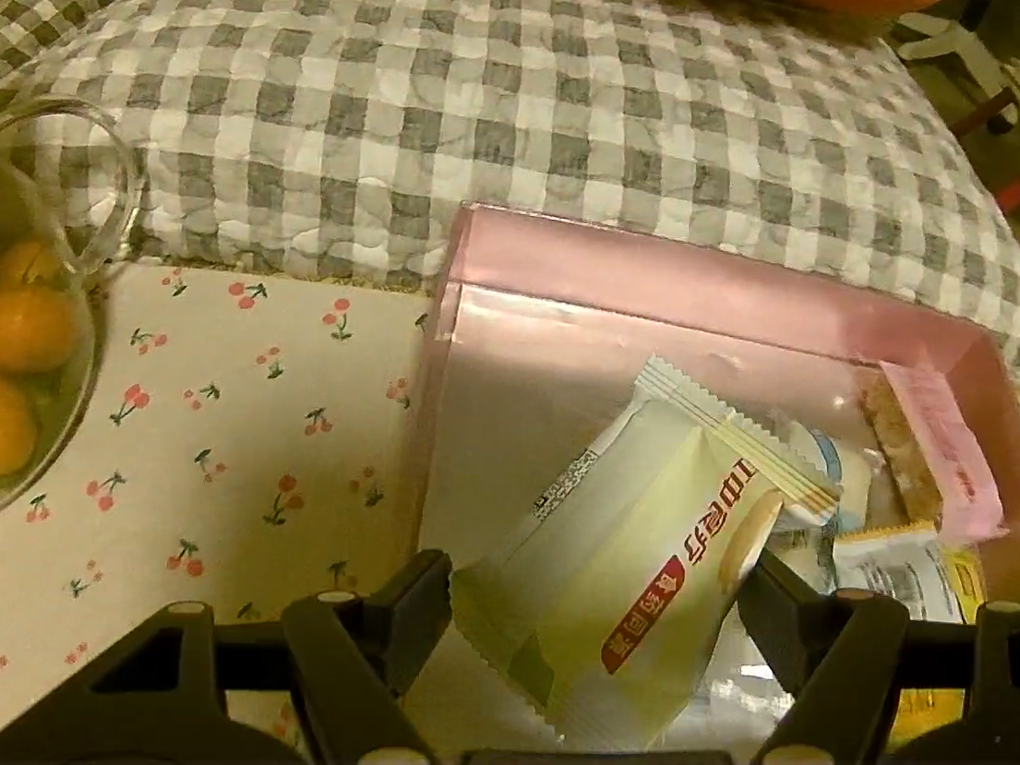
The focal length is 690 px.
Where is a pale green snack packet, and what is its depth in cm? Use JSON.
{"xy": [629, 573], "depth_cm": 14.0}
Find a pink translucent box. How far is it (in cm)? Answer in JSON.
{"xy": [509, 259], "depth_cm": 26.6}
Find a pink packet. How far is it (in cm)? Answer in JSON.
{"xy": [952, 453], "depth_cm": 25.8}
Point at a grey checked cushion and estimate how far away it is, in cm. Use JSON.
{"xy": [509, 84], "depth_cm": 26.0}
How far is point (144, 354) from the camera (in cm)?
22.6
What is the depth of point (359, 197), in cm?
25.0
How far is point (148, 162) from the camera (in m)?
0.218
